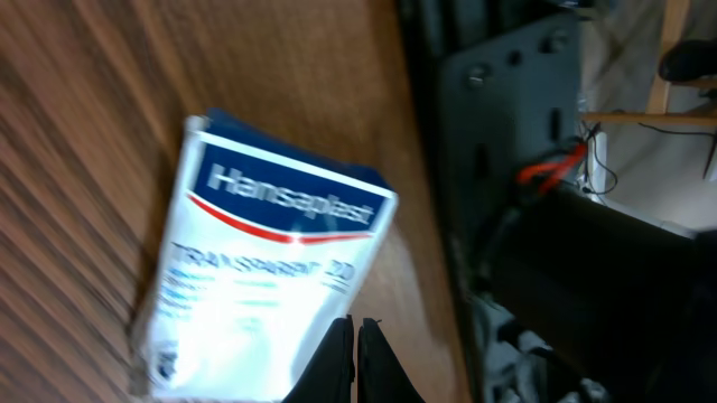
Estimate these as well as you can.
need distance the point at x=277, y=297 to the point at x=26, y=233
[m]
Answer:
~0.085 m
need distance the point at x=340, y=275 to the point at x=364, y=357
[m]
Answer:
~0.081 m
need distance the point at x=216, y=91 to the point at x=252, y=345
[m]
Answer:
~0.098 m
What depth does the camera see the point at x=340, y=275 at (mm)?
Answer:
150 mm from the camera.
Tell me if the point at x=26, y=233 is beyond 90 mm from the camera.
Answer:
Yes
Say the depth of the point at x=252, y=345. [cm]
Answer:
Roughly 14.6 cm from the viewpoint.
